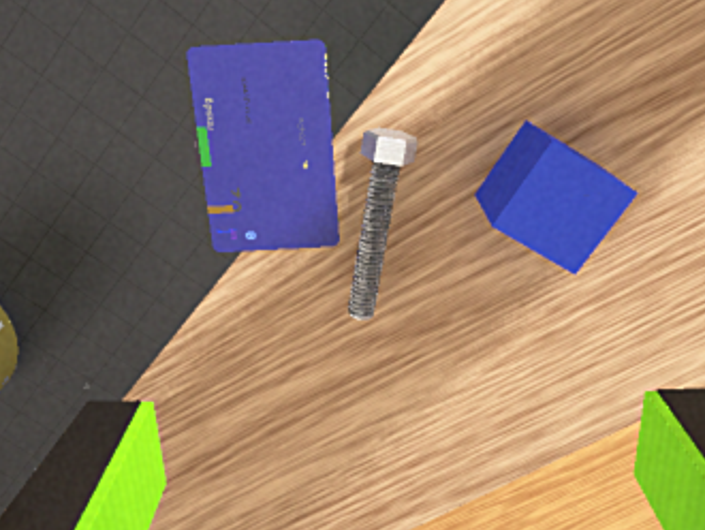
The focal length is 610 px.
Query: Give me the fingertip distance to the bolt at column 377, row 219. In m, please.
Result: 0.154 metres
Query: how far ahead of the gripper tips is the block at column 552, row 197 along its axis
In m, please.
Result: 0.129 metres
Query: Under 0.26 metres from my fingertips to the card at column 265, row 144? Return a boolean.
Result: true
